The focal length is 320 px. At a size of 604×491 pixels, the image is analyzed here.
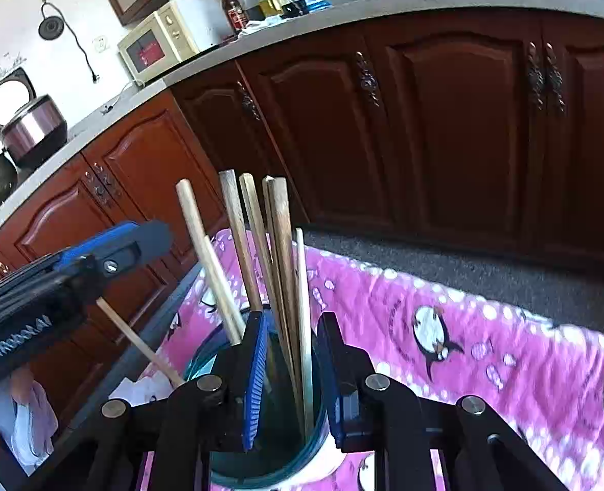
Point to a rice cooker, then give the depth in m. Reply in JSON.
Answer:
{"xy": [28, 125], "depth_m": 0.692}

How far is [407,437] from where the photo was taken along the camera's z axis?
0.188 feet

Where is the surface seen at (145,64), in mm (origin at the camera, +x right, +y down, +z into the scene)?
(-742, -875, 1200)

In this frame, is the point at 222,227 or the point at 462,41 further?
the point at 222,227

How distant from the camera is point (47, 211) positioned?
761 mm

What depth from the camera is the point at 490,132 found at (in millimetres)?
600

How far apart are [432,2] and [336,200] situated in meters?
0.71

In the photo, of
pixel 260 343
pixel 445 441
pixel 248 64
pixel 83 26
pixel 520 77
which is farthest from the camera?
pixel 83 26

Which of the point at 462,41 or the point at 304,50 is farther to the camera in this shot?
the point at 304,50

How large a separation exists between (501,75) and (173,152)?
3.624 feet

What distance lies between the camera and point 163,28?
99.9 cm

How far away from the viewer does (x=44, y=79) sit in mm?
955

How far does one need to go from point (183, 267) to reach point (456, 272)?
1047 mm

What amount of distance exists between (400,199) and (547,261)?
0.51 m

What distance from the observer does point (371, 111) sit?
0.74 meters

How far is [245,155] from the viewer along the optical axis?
3.669 ft

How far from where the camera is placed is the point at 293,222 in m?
1.27

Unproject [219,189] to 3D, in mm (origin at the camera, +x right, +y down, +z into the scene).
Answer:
(-359, -243, 1331)
